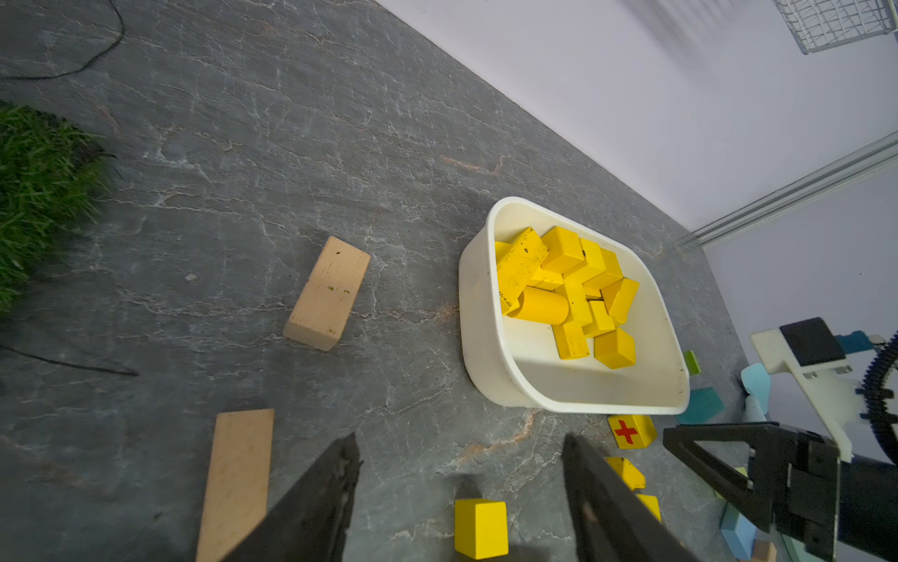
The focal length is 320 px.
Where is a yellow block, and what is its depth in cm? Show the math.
Position in the image: (481, 518)
Edge pixels: (454, 529), (507, 529)
Size in pixels = 507 - 454 = 53 px
Actual size ≈ 3.3 cm
Distance from the camera = focal length × actual size / size in pixels = 320 × 3.3 / 53 = 19.9 cm
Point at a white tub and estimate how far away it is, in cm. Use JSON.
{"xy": [500, 366], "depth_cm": 20.5}
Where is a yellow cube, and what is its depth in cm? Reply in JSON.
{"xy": [562, 240], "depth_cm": 29.4}
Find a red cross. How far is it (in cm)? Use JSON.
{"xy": [625, 432], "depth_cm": 31.3}
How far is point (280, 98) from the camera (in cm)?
26.1
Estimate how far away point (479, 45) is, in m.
0.459
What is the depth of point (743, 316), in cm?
65.9
